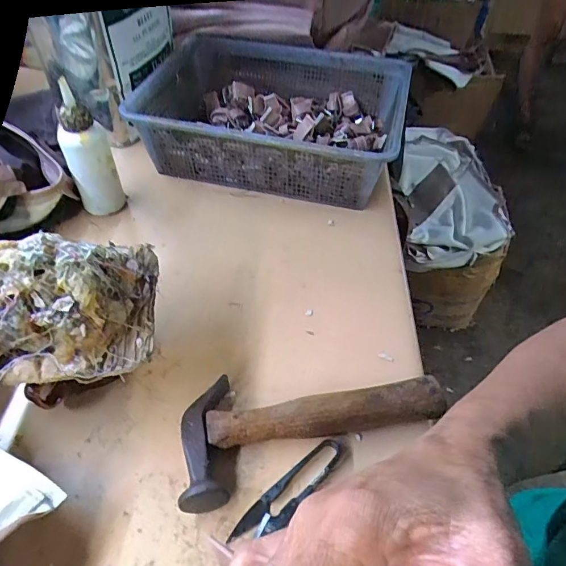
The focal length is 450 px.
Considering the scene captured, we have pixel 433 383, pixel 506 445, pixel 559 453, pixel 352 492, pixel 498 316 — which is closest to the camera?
pixel 352 492

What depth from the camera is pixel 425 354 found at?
129.2 cm

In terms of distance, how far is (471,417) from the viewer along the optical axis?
195 millimetres

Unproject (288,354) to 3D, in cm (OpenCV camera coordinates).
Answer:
(0.5, 6.4, 39.8)

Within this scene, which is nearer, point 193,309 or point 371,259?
point 193,309

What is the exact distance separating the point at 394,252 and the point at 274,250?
13.0 centimetres

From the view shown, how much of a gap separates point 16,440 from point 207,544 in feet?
0.547

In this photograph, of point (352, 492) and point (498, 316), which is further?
point (498, 316)

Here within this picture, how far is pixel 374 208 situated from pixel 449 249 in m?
0.568

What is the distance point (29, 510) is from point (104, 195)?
1.054 ft

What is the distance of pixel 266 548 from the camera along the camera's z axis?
0.178 meters

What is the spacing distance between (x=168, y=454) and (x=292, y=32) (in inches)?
20.57

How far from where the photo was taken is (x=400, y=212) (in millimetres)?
709

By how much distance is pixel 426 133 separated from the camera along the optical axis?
47.58 inches

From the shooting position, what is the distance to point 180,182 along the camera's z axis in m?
0.552

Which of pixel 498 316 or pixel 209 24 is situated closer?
pixel 209 24

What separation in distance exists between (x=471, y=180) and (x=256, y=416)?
1039 millimetres

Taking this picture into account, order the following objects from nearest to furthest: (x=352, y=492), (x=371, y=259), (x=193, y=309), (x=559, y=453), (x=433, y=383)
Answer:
1. (x=352, y=492)
2. (x=559, y=453)
3. (x=433, y=383)
4. (x=193, y=309)
5. (x=371, y=259)

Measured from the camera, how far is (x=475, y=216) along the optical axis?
42.18 inches

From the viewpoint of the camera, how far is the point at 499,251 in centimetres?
107.9

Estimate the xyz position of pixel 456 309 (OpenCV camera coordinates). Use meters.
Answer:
(0.484, 0.075, 1.251)

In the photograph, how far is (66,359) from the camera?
0.298m

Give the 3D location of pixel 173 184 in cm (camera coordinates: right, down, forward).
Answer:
(-13.4, -12.1, 54.9)
